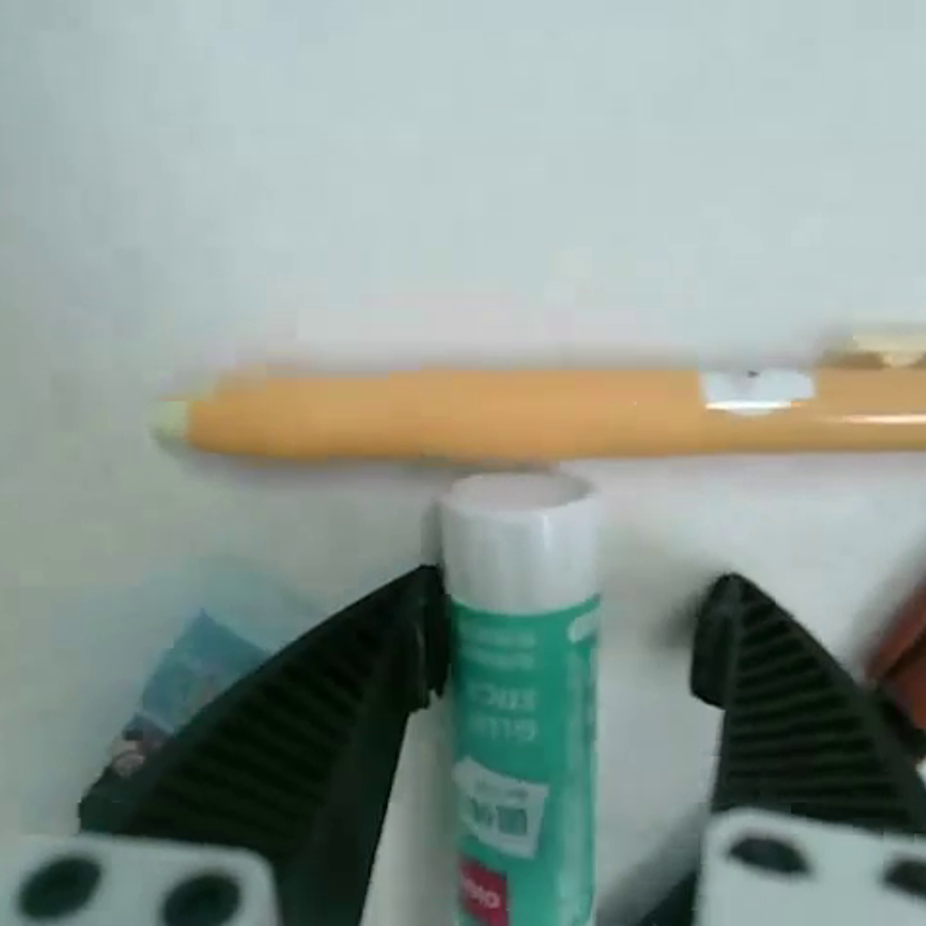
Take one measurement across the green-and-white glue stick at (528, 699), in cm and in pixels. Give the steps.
Actual size ≈ 2.2 cm
Edge pixels: (452, 701), (596, 698)
Apparent size = √((596 − 452)² + (701 − 698)²) = 144 px
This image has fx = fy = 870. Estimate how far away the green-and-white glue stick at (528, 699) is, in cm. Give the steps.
Distance = focal length × actual size ÷ apparent size = 870 × 2.2 ÷ 144 = 13.3 cm
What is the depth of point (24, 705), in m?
0.144
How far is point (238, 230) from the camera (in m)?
0.120
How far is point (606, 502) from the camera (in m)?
0.136
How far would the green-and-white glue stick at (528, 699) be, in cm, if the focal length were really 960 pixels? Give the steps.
Distance = focal length × actual size ÷ apparent size = 960 × 2.2 ÷ 144 = 14.7 cm
